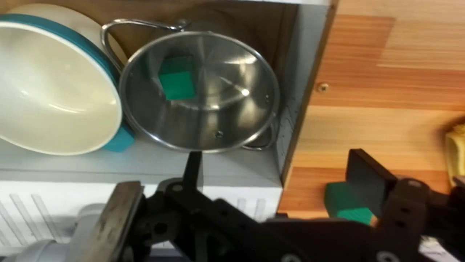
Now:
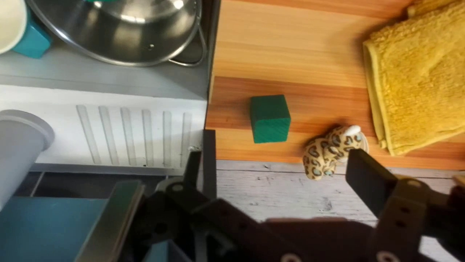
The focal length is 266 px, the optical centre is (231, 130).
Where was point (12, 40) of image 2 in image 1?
[105, 139]
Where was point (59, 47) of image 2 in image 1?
[142, 141]
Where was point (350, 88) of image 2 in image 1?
[430, 171]
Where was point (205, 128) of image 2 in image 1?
[278, 211]
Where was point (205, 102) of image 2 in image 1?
[280, 188]
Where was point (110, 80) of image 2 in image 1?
hidden
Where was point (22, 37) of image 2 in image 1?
[112, 135]
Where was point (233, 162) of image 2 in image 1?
hidden
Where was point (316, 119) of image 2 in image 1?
hidden
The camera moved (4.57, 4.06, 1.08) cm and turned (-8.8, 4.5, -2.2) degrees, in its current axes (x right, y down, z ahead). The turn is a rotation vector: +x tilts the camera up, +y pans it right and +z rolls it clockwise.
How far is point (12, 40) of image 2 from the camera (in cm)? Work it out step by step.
Same point in image 1: (105, 139)
Lens distortion: small
With the camera's turn undone = (105, 139) rotated by (8.8, -4.5, 2.2) degrees = (78, 92)
Disparity in x = 78 − 12 = 66 px
Pixels from centre = 78 − 231 = -153 px
Depth = (focal length × move right − pixels from centre × move ahead) / disparity = (266 × 4.57 − (-153) × 1.08) / 66 = (1215.62 − (-165.24)) / 66 = 1380.86 / 66 = 20.9 cm
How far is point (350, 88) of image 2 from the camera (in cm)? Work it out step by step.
Same point in image 1: (430, 171)
Lens distortion: small
With the camera's turn undone = (430, 171) rotated by (8.8, -4.5, 2.2) degrees = (396, 135)
Disparity in y = 135 − 88 = 47 px
Pixels from centre = 135 − 130 = 5 px
Depth = (focal length × move down − pixels from centre × move ahead) / disparity = (266 × 4.06 − 5 × 1.08) / 47 = (1079.96 − 5.4) / 47 = 1074.56 / 47 = 22.9 cm
